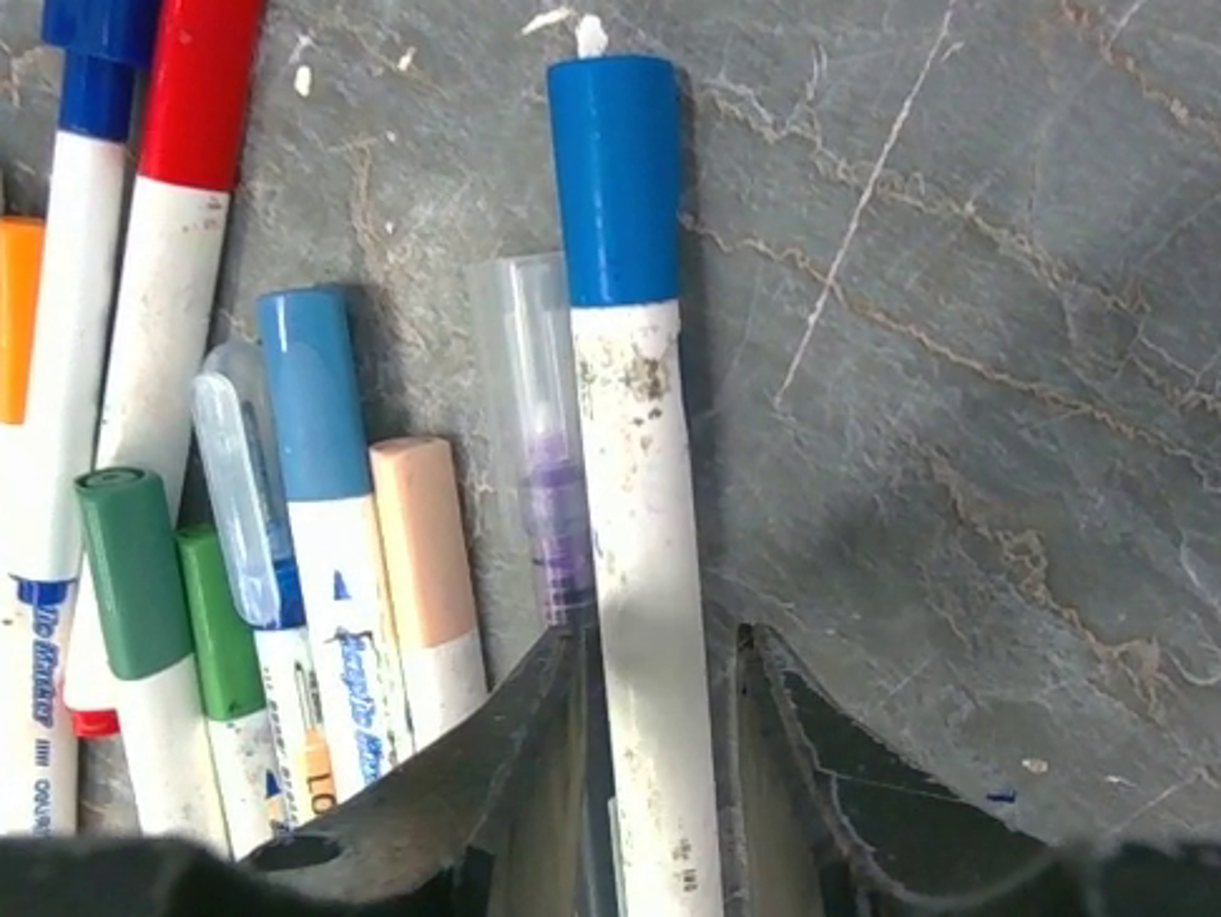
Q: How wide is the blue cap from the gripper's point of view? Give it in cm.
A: 1.5 cm
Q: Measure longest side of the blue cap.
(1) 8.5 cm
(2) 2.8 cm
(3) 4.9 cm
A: 2
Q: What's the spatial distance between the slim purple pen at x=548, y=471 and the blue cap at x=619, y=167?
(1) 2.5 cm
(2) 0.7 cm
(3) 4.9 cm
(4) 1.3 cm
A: 3
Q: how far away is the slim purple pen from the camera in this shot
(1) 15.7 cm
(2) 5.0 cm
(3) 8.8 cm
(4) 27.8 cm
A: 1
